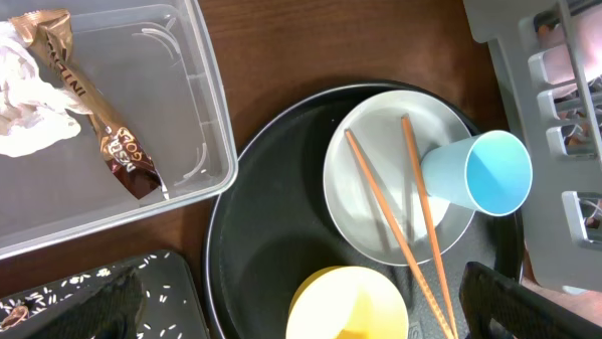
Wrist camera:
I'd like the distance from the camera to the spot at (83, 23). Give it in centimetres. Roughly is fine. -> Looks like 30 centimetres.
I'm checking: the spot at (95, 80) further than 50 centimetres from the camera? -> no
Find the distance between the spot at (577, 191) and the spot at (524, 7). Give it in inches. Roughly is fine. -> I'd say 8 inches.
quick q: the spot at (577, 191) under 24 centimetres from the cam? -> no
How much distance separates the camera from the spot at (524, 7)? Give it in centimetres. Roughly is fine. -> I'd estimate 33 centimetres.
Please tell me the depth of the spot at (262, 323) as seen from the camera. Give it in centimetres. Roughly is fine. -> Roughly 33 centimetres from the viewpoint.
